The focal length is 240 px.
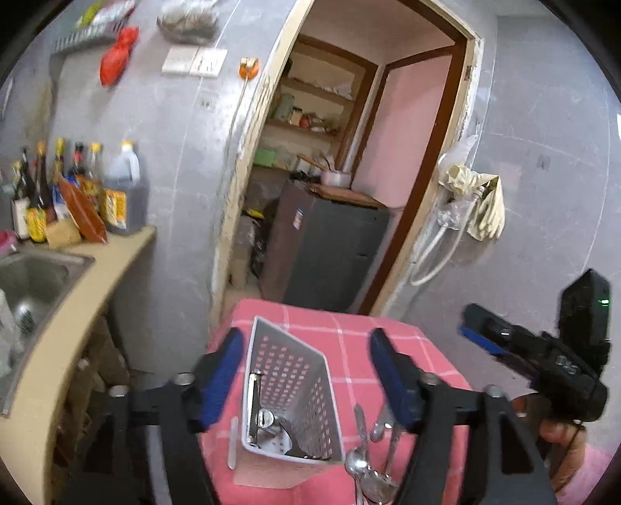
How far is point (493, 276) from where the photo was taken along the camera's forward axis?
65.4 centimetres

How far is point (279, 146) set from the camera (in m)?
1.758

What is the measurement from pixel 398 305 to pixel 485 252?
0.470 m

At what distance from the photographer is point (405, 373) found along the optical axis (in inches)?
3.15

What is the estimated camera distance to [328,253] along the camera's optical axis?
4.083ft

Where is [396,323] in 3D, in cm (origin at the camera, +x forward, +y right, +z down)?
(53.8, 21.6, 12.7)

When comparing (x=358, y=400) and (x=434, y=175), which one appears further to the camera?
(x=434, y=175)

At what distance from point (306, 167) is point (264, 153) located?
37.0cm

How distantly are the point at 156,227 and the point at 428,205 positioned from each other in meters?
0.962

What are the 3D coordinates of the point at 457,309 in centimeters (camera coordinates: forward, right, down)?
(78.6, 58.3, 15.0)

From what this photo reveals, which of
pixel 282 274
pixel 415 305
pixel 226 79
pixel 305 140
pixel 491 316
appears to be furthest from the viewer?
pixel 305 140

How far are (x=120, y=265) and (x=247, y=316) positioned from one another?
31.4 centimetres

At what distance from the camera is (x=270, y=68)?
1.568 ft

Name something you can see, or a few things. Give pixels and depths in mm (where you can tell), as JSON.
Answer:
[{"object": "white perforated utensil holder", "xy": [289, 404], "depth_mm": 249}, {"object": "counter", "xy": [392, 338]}]

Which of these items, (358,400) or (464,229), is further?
(464,229)

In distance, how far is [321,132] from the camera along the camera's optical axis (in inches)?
68.67

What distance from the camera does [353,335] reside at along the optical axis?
45.2cm

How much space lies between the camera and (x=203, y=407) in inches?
2.72
